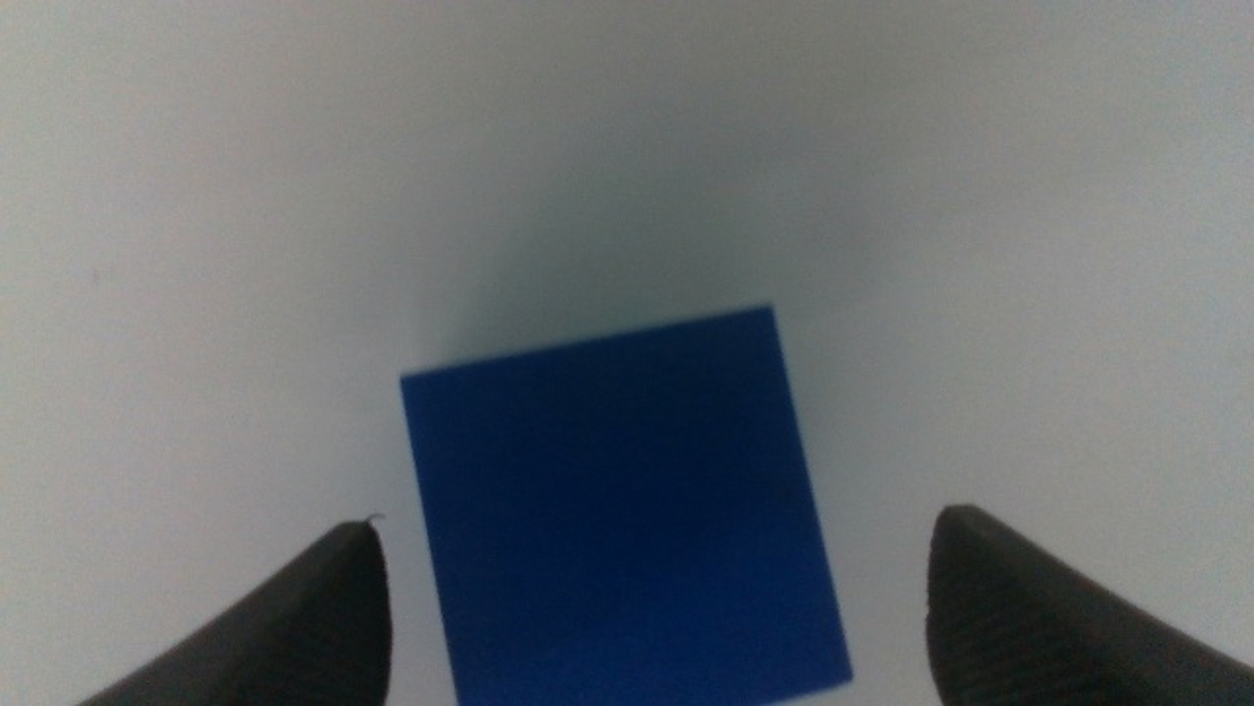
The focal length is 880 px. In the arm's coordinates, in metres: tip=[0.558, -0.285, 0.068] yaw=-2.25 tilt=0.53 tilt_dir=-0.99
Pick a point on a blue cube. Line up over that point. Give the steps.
Blue cube: at (633, 579)
Going straight down, the gripper lands at: (636, 555)
Error right in the image ≈ -0.001 m
Error up in the image ≈ -0.003 m
Image right, in the arm's axes = (cos(yaw), sin(yaw)) = (cos(-2.25), sin(-2.25)) = (-0.628, -0.778)
Image up, in the arm's axes = (-sin(yaw), cos(yaw)) = (0.778, -0.628)
Move = error right * image right + error up * image up = -0.001 * (-0.628, -0.778) + (-0.003) * (0.778, -0.628) = (-0.002, 0.003) m
Goal = tip + move = (0.558, -0.285) + (-0.002, 0.003) = (0.556, -0.282) m
Distance to move = sqrt((-0.002)^2 + 0.003^2) = 0.004 m
Lined up already (within 0.02 m)? 0.004 < 0.02, so yes
